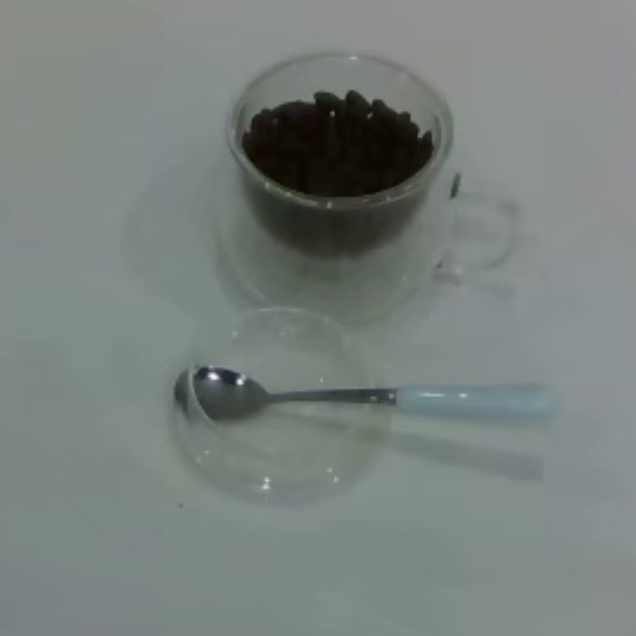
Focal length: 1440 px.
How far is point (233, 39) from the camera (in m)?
0.673
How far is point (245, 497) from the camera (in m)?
0.548
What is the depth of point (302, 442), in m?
0.560
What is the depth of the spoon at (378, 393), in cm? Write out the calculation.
Actual size ≈ 14.8 cm
Opposite edges: (174, 393), (551, 393)
Size in the image = 551 − 174 = 377 px
Depth = focal length × actual size / size in the image = 1440 × 14.8 / 377 = 56.5 cm
